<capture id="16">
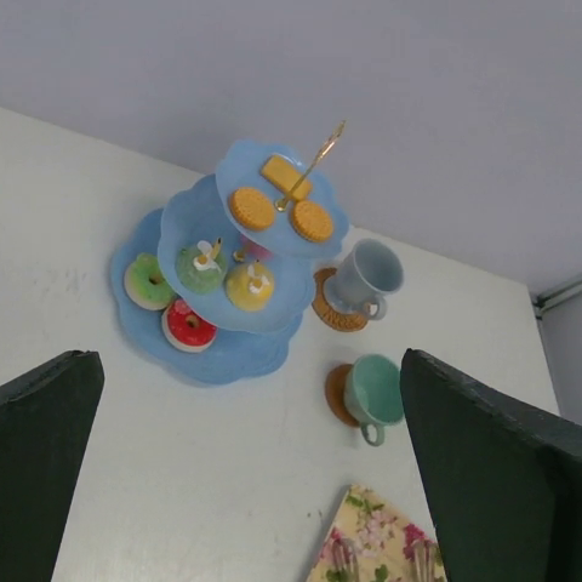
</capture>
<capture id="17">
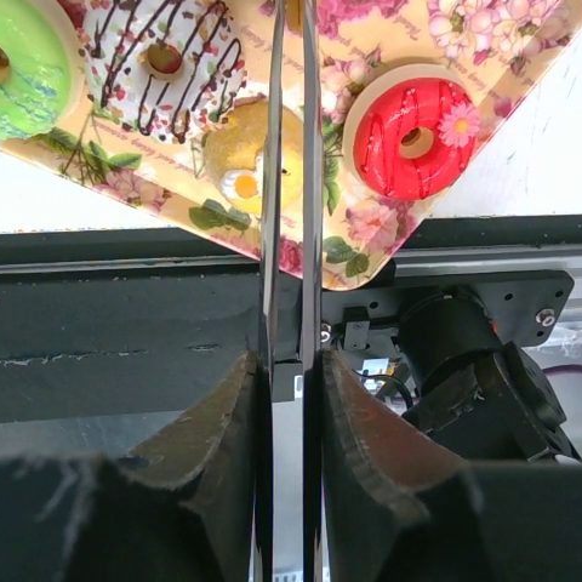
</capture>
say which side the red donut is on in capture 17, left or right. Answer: right
